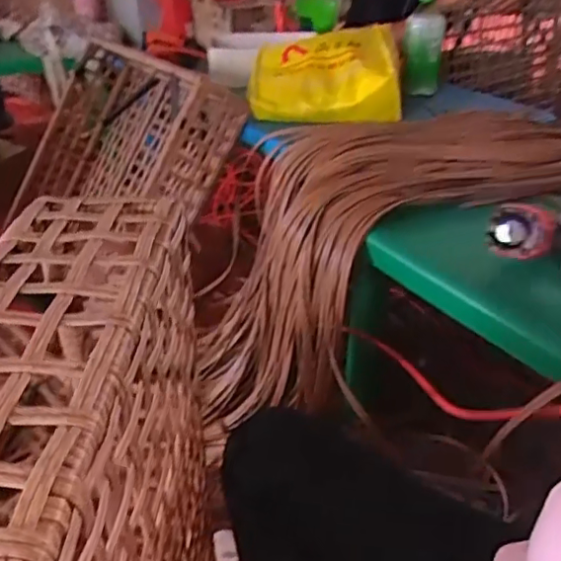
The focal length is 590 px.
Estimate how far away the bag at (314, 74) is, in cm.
122.0
